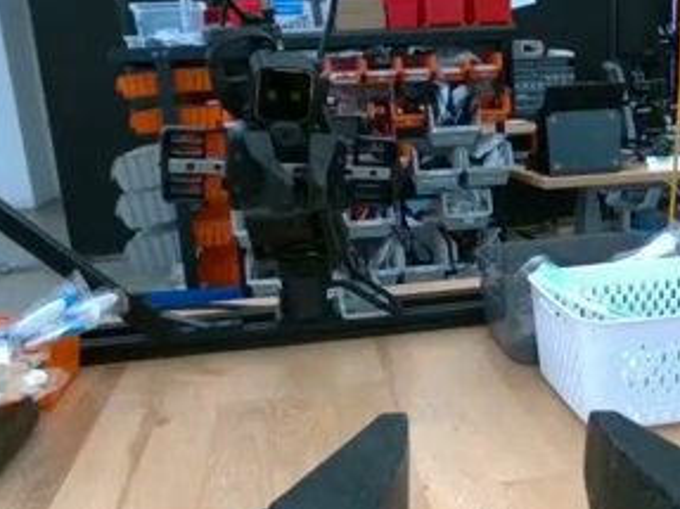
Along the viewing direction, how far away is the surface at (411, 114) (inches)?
It's about 91.8in away.
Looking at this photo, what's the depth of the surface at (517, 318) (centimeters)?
66.0cm from the camera.
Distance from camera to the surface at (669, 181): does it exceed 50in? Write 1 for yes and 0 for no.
1
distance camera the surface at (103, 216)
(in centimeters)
Roughly 500.5cm from the viewpoint.
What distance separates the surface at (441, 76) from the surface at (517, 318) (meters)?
It's about 1.756m.
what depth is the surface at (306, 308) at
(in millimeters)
Looks like 766mm.
